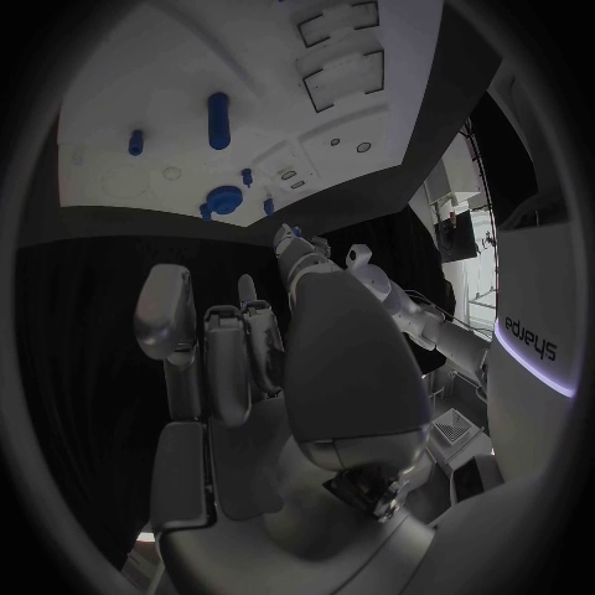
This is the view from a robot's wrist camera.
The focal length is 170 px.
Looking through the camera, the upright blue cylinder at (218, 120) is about 86 mm away.
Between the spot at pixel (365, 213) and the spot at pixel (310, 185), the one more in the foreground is the spot at pixel (310, 185).
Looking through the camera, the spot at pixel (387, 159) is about 228 mm away.
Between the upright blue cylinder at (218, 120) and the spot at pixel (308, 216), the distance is 405 mm.
